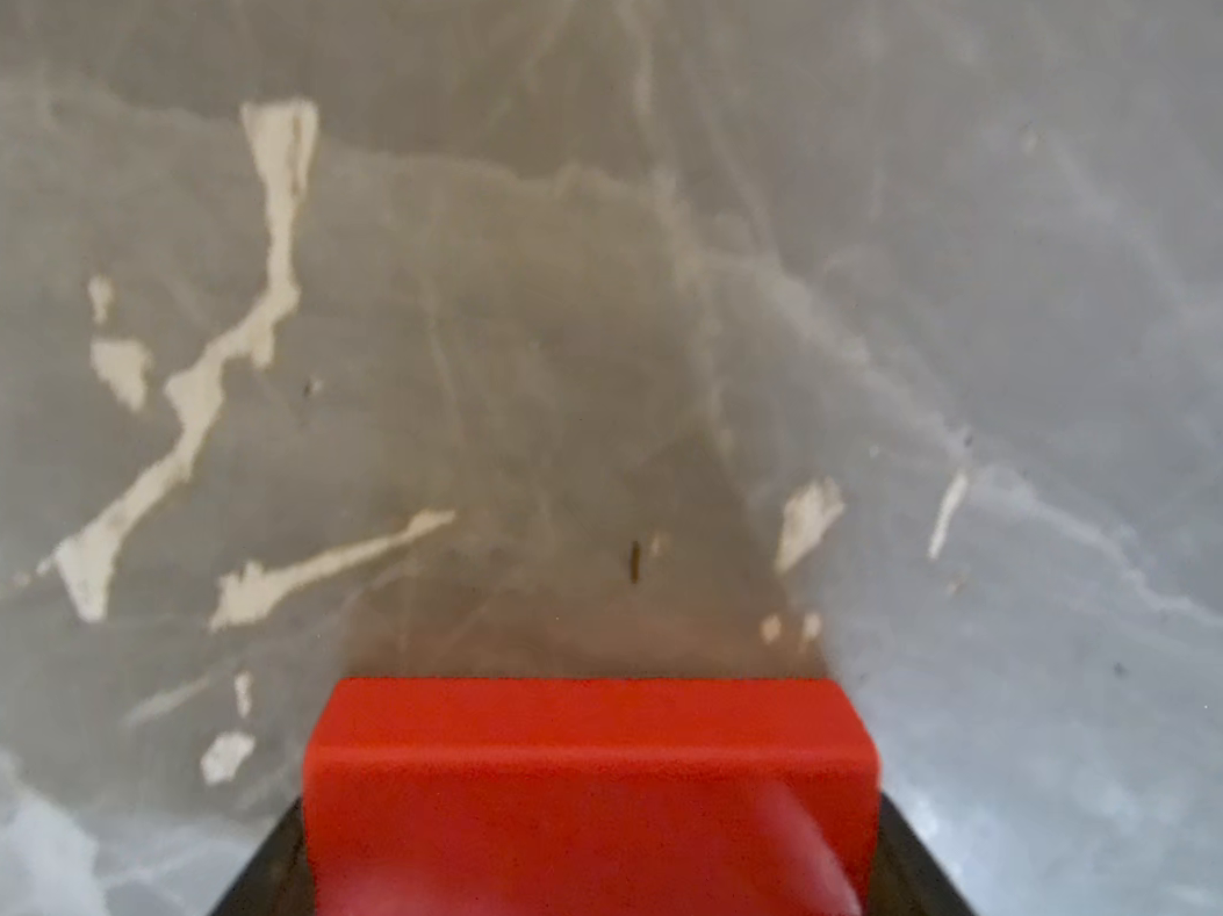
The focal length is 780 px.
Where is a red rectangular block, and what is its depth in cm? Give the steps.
Pixel: (567, 843)
Edges: (308, 842), (873, 842)
Size in the image = 873 - 308 = 565 px
Physical size: about 5.8 cm
Distance = focal length * physical size / size in the image = 780 * 5.8 / 565 = 8.0 cm
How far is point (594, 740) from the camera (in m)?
0.079
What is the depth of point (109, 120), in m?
0.078
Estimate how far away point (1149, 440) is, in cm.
8.7
